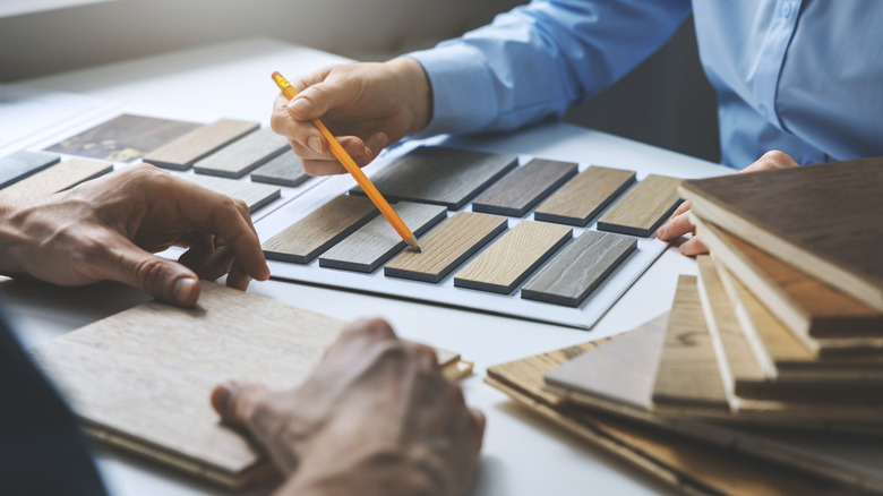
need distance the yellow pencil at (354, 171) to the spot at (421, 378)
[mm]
338 mm
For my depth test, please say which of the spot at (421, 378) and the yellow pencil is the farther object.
The yellow pencil
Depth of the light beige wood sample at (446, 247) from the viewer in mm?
925 mm
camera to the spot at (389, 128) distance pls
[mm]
1134 mm
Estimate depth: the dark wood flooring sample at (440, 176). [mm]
1063 mm
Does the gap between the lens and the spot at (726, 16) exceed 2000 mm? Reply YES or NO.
NO
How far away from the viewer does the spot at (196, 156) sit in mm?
1112 mm
